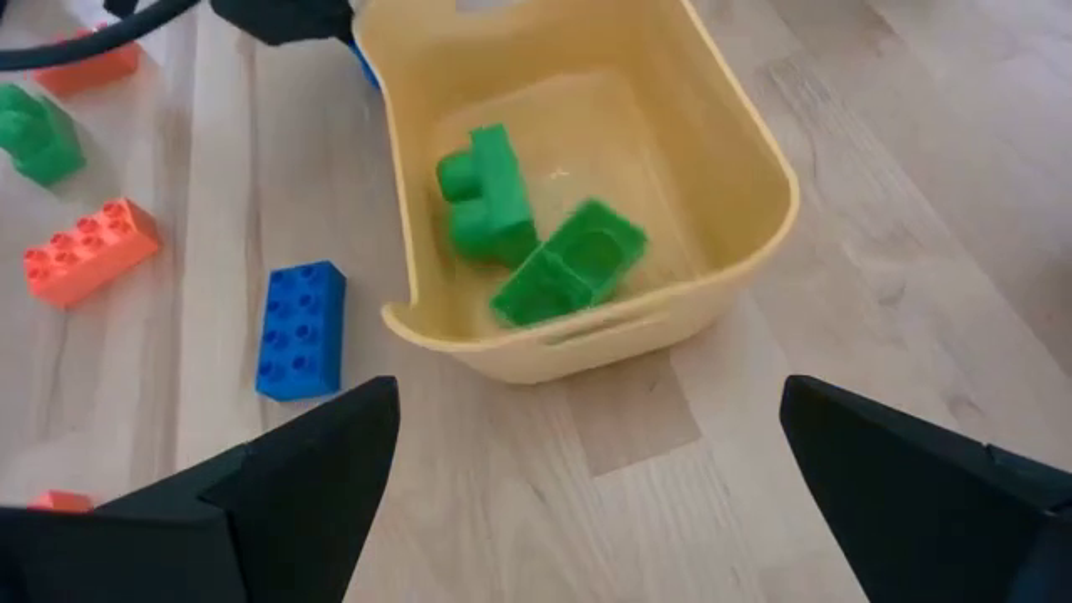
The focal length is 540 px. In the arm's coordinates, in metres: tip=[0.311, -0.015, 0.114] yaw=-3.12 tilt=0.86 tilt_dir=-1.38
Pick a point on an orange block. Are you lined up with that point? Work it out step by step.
Orange block: pixel (91, 252)
Spot straight below the gripper: (622, 488)
Offset right in the image ≈ -0.274 m
Offset up in the image ≈ 0.125 m
Image right, in the arm's axes = (cos(yaw), sin(yaw)) = (cos(-3.12), sin(-3.12)) = (-1.000, -0.022)
Image up, in the arm's axes = (-sin(yaw), cos(yaw)) = (0.022, -1.000)
Move = offset right × image right + offset up × image up = -0.274 × (-1.000, -0.022) + 0.125 × (0.022, -1.000) = (0.277, -0.119) m
Goal = tip + move = (0.311, -0.015) + (0.277, -0.119) = (0.588, -0.134) m
Length of the move = √(0.277² + (-0.119)²) = 0.301 m
Lined up (within 0.02 m)? 0.301 ≥ 0.02, so no
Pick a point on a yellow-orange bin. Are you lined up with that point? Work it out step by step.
Yellow-orange bin: pixel (600, 76)
Spot straight below the gripper: (622, 488)
Offset right in the image ≈ 0.004 m
Offset up in the image ≈ 0.219 m
Image right, in the arm's axes = (cos(yaw), sin(yaw)) = (cos(-3.12), sin(-3.12)) = (-1.000, -0.022)
Image up, in the arm's axes = (-sin(yaw), cos(yaw)) = (0.022, -1.000)
Move = offset right × image right + offset up × image up = 0.004 × (-1.000, -0.022) + 0.219 × (0.022, -1.000) = (0.001, -0.219) m
Goal = tip + move = (0.311, -0.015) + (0.001, -0.219) = (0.312, -0.234) m
Length of the move = √(0.001² + (-0.219)²) = 0.219 m
Lined up (within 0.02 m)? 0.219 ≥ 0.02, so no
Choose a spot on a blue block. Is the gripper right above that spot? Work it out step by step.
Blue block: pixel (298, 365)
Spot straight below the gripper: (622, 488)
Offset right in the image ≈ -0.135 m
Offset up in the image ≈ 0.052 m
Image right, in the arm's axes = (cos(yaw), sin(yaw)) = (cos(-3.12), sin(-3.12)) = (-1.000, -0.022)
Image up, in the arm's axes = (-sin(yaw), cos(yaw)) = (0.022, -1.000)
Move = offset right × image right + offset up × image up = -0.135 × (-1.000, -0.022) + 0.052 × (0.022, -1.000) = (0.136, -0.049) m
Goal = tip + move = (0.311, -0.015) + (0.136, -0.049) = (0.447, -0.064) m
Length of the move = √(0.136² + (-0.049)²) = 0.145 m
Lined up (within 0.02 m)? 0.145 ≥ 0.02, so no
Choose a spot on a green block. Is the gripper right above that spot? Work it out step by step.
Green block: pixel (566, 277)
Spot straight below the gripper: (622, 488)
Offset right in the image ≈ -0.015 m
Offset up in the image ≈ 0.078 m
Image right, in the arm's axes = (cos(yaw), sin(yaw)) = (cos(-3.12), sin(-3.12)) = (-1.000, -0.022)
Image up, in the arm's axes = (-sin(yaw), cos(yaw)) = (0.022, -1.000)
Move = offset right × image right + offset up × image up = -0.015 × (-1.000, -0.022) + 0.078 × (0.022, -1.000) = (0.017, -0.078) m
Goal = tip + move = (0.311, -0.015) + (0.017, -0.078) = (0.328, -0.093) m
Length of the move = √(0.017² + (-0.078)²) = 0.080 m
Lined up (within 0.02 m)? 0.080 ≥ 0.02, so no
